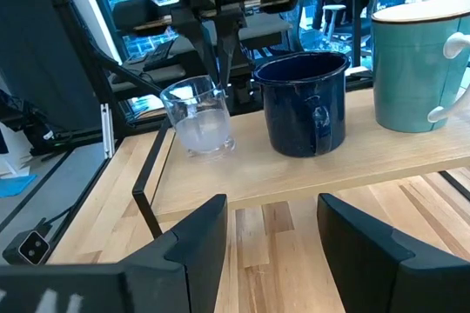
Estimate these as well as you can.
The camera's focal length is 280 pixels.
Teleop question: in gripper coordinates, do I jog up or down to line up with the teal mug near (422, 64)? Up
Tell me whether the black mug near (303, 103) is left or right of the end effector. Right
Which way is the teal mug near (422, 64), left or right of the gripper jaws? Right
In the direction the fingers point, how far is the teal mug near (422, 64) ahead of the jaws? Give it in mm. 184 millimetres
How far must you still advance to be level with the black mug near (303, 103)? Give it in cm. 17.4 centimetres
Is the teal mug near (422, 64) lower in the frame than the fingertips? No
